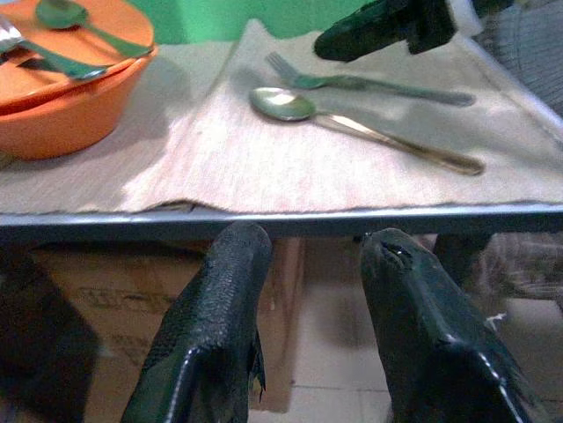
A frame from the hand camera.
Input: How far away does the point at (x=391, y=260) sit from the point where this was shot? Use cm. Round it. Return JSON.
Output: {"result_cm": 8}
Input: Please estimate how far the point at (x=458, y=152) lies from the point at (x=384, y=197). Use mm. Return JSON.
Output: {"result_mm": 71}
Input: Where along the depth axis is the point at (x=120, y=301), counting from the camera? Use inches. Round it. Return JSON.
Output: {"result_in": 20}
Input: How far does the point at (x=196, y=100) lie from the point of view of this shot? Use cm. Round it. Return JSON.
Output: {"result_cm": 33}
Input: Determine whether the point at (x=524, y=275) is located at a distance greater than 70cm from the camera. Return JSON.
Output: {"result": false}
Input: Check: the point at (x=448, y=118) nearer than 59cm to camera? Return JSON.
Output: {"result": true}
